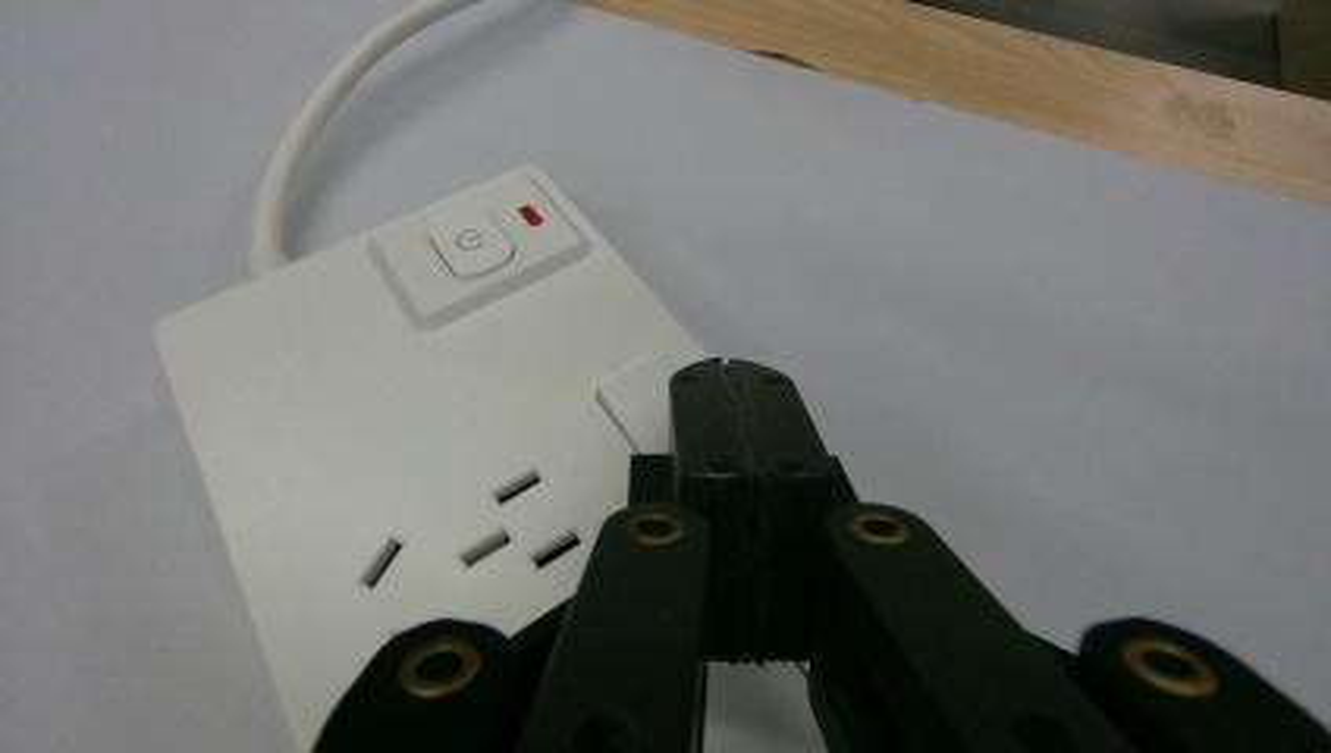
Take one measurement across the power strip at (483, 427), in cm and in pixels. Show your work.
Actual size ≈ 8.3 cm
Opposite edges: (224, 537), (692, 339)
Size in the image = sqrt((692 - 224)^2 + (537 - 339)^2) = 508 px
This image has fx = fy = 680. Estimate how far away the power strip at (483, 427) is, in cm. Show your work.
Distance = focal length * actual size / size in the image = 680 * 8.3 / 508 = 11.1 cm
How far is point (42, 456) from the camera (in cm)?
13.9
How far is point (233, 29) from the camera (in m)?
0.224
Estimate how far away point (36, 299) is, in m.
0.161
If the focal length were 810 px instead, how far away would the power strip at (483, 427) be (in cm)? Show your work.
Distance = focal length * actual size / size in the image = 810 * 8.3 / 508 = 13.2 cm
